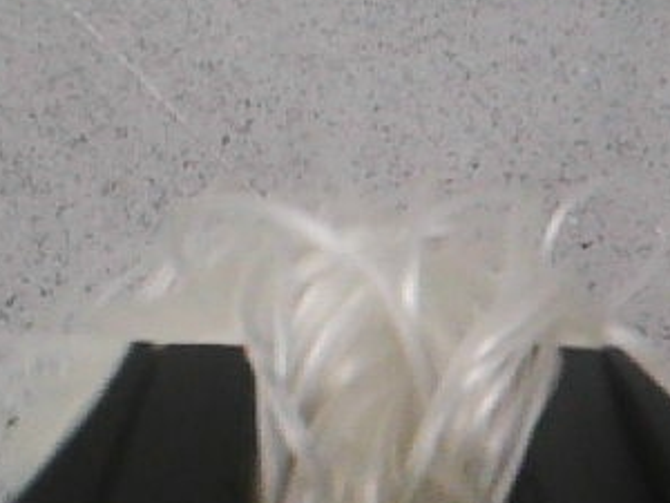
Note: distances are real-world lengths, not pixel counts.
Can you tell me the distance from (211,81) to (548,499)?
0.930 ft

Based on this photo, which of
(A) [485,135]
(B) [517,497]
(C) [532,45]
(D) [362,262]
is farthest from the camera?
(C) [532,45]

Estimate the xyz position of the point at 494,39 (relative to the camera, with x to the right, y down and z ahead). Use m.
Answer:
(0.054, -0.071, 0.362)

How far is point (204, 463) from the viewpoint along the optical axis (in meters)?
0.094

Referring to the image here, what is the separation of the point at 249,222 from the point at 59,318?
0.192 feet

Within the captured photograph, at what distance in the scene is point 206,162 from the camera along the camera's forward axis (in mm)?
337

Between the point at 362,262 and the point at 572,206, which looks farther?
the point at 572,206

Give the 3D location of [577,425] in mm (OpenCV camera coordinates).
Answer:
(22, 16, 101)

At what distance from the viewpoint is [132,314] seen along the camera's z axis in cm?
30.3

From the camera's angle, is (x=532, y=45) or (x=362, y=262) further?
(x=532, y=45)

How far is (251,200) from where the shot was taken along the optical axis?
1.069 feet

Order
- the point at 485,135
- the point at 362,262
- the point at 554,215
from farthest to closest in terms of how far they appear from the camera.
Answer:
the point at 485,135 > the point at 554,215 > the point at 362,262

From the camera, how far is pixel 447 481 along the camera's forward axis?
106 mm

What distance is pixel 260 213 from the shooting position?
1.057 feet

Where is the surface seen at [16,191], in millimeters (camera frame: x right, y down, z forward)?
(-96, -18, 334)

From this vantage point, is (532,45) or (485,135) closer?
(485,135)

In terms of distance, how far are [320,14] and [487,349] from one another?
27.9cm

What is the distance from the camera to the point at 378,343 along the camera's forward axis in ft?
0.386

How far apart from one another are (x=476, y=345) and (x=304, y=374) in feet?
0.060

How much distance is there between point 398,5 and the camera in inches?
14.81

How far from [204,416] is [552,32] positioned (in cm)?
29.0

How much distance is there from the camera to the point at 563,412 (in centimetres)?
10.2

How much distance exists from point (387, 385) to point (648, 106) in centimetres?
25.1
